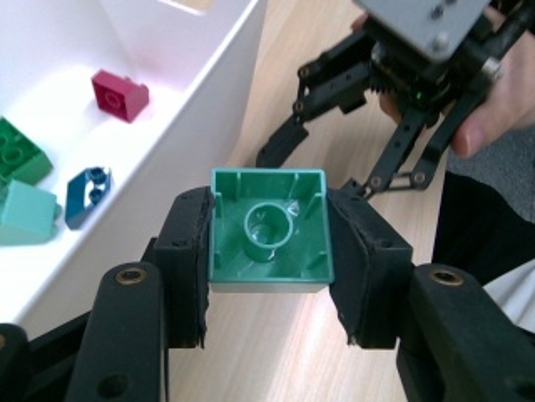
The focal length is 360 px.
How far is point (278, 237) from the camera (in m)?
0.108
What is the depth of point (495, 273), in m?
0.331
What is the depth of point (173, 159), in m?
0.143
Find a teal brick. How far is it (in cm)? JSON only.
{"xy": [268, 226], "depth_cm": 11.3}
